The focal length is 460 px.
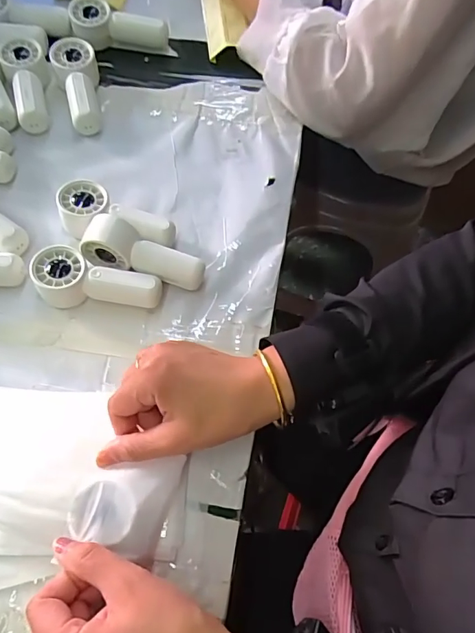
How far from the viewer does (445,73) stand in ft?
1.732

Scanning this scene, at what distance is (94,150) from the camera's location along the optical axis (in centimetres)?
49.9

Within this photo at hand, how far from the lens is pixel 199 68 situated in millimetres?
571

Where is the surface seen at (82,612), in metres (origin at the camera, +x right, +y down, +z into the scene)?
(-0.098, 0.189, 0.273)

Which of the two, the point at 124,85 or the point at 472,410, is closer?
the point at 472,410

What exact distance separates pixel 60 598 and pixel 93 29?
0.580m

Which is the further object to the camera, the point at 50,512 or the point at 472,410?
the point at 50,512

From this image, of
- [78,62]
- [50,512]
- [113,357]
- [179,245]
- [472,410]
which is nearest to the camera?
[472,410]

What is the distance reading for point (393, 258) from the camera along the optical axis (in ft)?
3.059

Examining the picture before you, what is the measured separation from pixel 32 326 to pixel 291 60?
0.381 metres

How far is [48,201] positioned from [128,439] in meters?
0.276

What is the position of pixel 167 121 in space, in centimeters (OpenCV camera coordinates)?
(-7.9, -21.4, 52.7)

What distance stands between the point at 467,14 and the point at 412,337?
0.342 meters

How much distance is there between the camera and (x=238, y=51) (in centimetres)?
56.3

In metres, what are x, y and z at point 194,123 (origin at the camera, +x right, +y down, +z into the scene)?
(-0.049, -0.214, 0.531)

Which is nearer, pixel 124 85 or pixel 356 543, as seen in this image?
pixel 356 543

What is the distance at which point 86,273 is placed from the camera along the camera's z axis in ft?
1.322

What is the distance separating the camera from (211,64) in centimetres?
57.7

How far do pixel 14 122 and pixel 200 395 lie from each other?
378mm

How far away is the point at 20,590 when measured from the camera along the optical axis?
0.311 m

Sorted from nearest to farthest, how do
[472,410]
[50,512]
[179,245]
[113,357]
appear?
[472,410]
[50,512]
[113,357]
[179,245]

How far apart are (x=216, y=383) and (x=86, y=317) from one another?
16.3 cm

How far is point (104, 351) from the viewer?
0.399m
